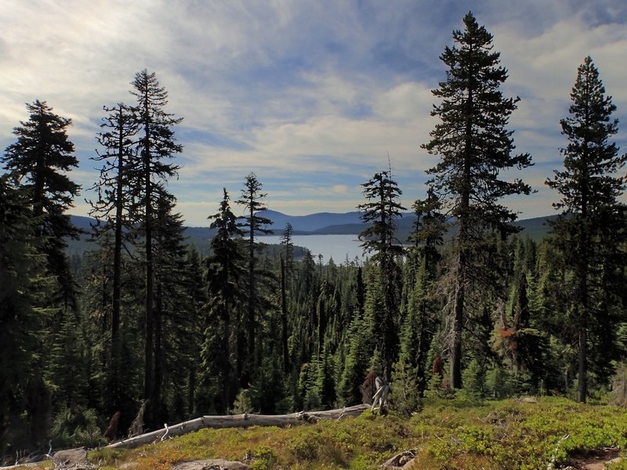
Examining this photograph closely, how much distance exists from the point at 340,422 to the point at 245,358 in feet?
54.1

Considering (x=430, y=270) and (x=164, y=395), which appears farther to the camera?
(x=430, y=270)

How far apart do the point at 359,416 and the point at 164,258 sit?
39.1 feet

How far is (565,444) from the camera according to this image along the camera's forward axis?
6.51 metres

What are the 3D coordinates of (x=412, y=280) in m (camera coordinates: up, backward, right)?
(-6.99, -54.00, 15.10)

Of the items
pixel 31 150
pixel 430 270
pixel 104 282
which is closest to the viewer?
pixel 31 150

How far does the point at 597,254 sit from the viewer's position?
15906mm

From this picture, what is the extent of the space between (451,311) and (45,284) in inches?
602

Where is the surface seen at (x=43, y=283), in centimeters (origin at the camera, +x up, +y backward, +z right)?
(-164, -1209, -921)

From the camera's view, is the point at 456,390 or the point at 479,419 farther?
the point at 456,390

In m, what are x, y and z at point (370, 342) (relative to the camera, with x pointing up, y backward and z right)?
(-11.49, -37.78, 6.06)

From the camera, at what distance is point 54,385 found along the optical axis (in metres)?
14.9

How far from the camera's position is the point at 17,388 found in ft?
37.8

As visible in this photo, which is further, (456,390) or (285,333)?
(285,333)

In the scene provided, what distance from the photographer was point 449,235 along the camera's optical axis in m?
14.6

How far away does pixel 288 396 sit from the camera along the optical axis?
2927 centimetres

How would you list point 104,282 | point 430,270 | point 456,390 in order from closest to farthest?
1. point 456,390
2. point 104,282
3. point 430,270

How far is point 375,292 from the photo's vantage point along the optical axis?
37.9 metres

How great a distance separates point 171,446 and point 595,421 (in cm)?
1005

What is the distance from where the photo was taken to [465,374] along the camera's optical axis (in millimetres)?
30734

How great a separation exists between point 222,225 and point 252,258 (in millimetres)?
4181

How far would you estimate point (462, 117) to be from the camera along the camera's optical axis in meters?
13.7

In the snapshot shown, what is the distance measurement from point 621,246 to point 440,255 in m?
7.90
